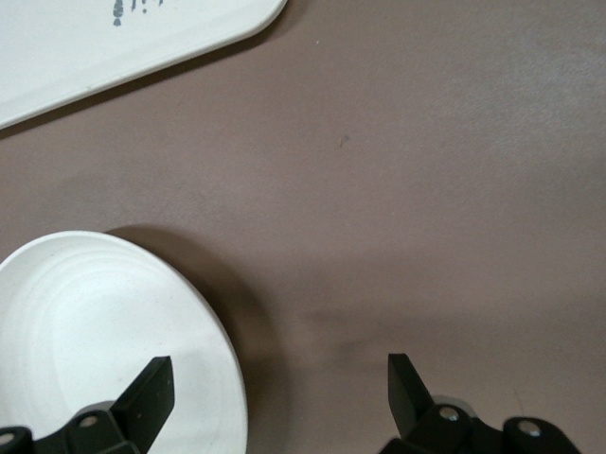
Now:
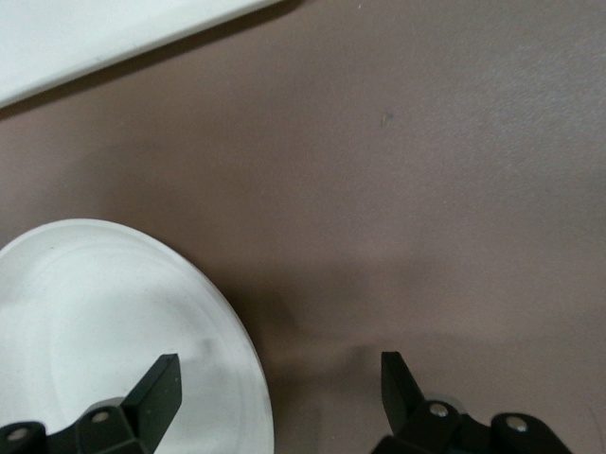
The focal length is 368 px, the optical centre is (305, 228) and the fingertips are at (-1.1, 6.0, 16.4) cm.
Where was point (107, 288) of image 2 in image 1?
[102, 289]
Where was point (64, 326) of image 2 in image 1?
[65, 324]
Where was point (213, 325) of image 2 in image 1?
[197, 323]
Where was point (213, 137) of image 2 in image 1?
[191, 156]
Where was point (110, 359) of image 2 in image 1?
[106, 353]
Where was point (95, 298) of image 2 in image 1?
[91, 299]
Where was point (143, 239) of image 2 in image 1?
[132, 248]
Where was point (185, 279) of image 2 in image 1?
[171, 282]
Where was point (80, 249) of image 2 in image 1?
[77, 256]
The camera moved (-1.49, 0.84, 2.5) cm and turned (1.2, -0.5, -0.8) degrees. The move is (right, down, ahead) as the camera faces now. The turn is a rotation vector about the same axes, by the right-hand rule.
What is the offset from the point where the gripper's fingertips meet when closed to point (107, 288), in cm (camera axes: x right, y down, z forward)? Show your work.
Same point in image 1: (102, 289)
Lens distortion: small
Without the rotation = (102, 289) rotated by (-1.2, 0.5, 0.8) degrees = (105, 294)
Shift in y = 294 − 288 = 6 px, too small to triangulate
Depth ≈ 19.9 cm
Right of the camera = (x − centre x) × depth ÷ focal length = (107 − 305) × 19.9 ÷ 368 = -10.7 cm
Down from the camera = (y − centre y) × depth ÷ focal length = (288 − 228) × 19.9 ÷ 368 = 3.2 cm
Offset = (right, down, depth) − fingertips = (-10.7, 3.2, 19.9) − (-1.1, 6.0, 16.4) = (-9.6, -2.8, 3.5) cm
Between the fingers? no
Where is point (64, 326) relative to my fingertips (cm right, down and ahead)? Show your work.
Same point in image 1: (65, 324)
Lens distortion: small
Without the rotation = (65, 324) rotated by (-1.2, 0.5, 0.8) degrees = (67, 328)
Shift in x = 67 − 64 = 3 px, too small to triangulate
Depth ≈ 21.0 cm
Right of the camera ≈ -13.9 cm
Down from the camera ≈ 5.7 cm
Offset = (right, down, depth) − fingertips = (-13.9, 5.7, 21.0) − (-1.1, 6.0, 16.4) = (-12.8, -0.3, 4.6) cm
Between the fingers? no
